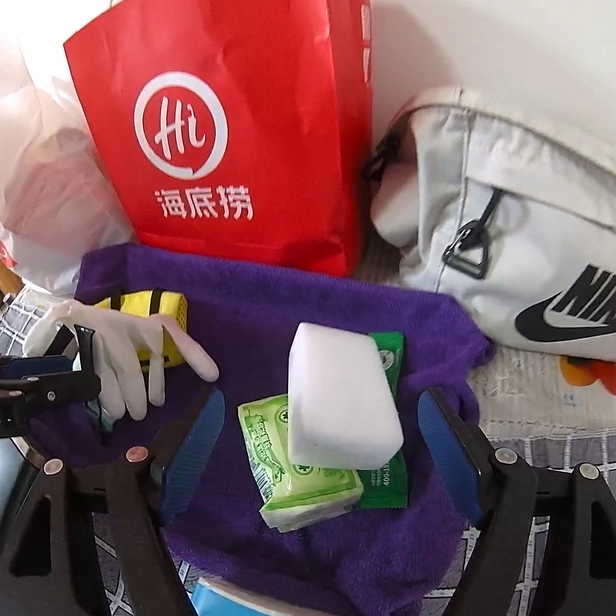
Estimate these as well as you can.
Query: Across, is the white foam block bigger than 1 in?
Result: yes
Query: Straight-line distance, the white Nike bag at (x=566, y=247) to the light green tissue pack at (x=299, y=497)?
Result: 8.4 in
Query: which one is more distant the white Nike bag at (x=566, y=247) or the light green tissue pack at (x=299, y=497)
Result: the white Nike bag
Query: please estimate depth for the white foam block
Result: 5.3 in
